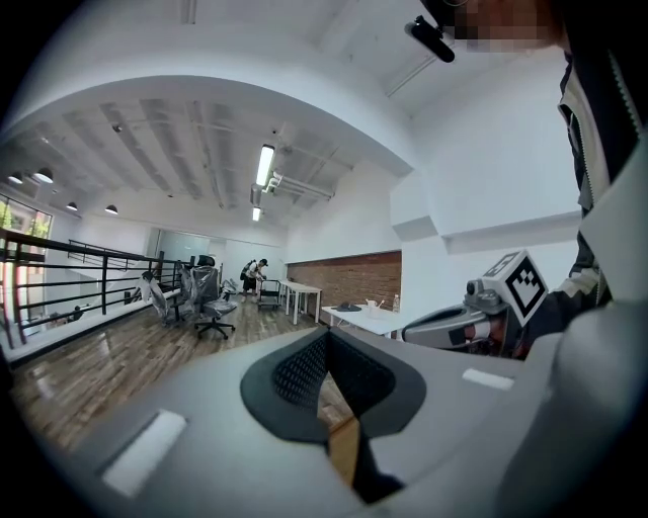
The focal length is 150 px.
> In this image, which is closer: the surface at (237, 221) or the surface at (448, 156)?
That would be the surface at (448, 156).
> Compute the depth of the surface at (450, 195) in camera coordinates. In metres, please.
About 1.08 meters from the camera.
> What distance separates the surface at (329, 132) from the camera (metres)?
It's about 0.98 meters away.
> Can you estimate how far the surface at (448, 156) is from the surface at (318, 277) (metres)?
Looks like 3.21 meters.
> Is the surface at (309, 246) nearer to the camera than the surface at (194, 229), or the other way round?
That would be the surface at (309, 246).
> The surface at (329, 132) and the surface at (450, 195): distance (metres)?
Straight line: 1.15 meters.
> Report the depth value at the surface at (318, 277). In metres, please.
Looks like 3.57 meters.
